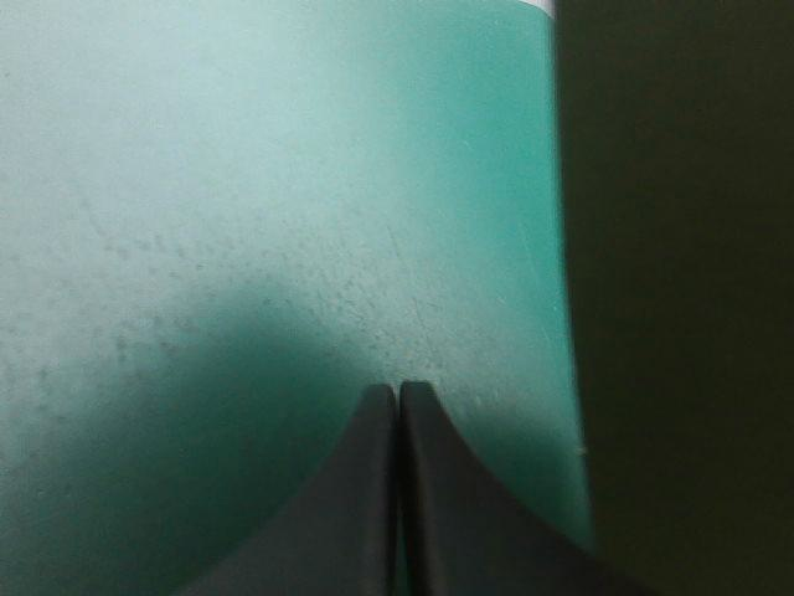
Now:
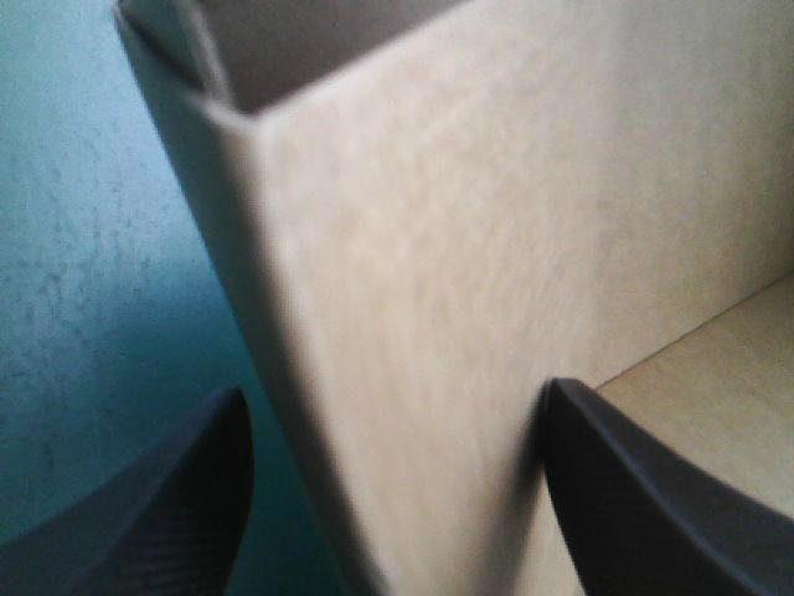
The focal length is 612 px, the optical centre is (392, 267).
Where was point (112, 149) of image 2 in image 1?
[25, 244]
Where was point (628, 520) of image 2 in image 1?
on the gripper
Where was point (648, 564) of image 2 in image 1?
on the gripper
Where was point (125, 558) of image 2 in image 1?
on the gripper
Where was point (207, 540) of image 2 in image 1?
on the gripper
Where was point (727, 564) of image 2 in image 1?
on the gripper
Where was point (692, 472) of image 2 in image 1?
on the gripper
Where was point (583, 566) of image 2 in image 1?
on the gripper
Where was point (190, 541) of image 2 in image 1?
on the gripper
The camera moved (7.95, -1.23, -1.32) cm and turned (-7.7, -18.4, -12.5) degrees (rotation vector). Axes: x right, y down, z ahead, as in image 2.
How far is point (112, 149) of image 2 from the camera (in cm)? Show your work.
In image 1: (25, 244)
Lens distortion: small
Without the rotation = (25, 244) rotated by (7.7, 18.4, 12.5) degrees = (270, 117)
Parallax in x = 270 - 112 = 158 px
Pixels from centre = 270 - 392 = -122 px
Depth = (focal length * move right - pixels from centre * move ahead) / parallax = (612 * 7.95 - (-122) * (-1.32)) / 158 = (4865.4 - 161.04) / 158 = 4704.36 / 158 = 29.8 cm
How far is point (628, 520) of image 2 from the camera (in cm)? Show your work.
In image 1: it moves with the camera, so can't triangulate
Depth: about 8.3 cm
